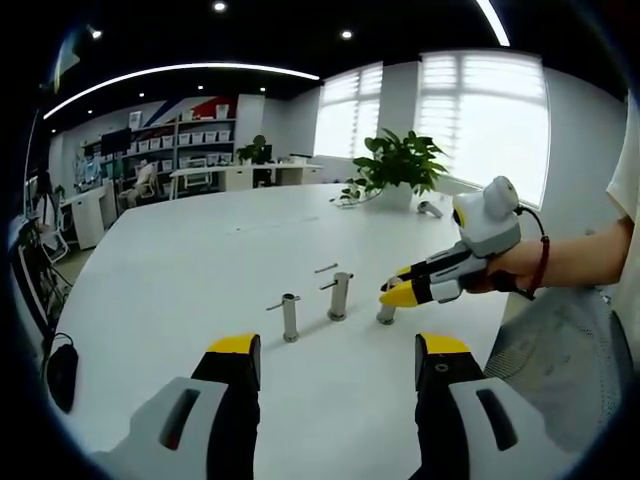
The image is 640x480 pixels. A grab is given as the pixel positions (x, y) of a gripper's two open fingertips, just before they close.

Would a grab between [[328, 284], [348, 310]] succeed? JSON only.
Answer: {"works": true}

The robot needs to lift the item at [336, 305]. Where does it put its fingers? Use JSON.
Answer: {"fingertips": [[313, 304], [358, 291]]}

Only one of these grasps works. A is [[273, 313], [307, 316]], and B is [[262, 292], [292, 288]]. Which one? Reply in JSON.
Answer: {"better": "A", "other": "misses"}

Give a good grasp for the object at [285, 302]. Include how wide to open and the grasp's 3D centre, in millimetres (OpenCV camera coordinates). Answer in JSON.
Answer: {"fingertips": [[272, 317], [307, 318]], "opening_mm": 39, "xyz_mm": [-49, 82, 218]}

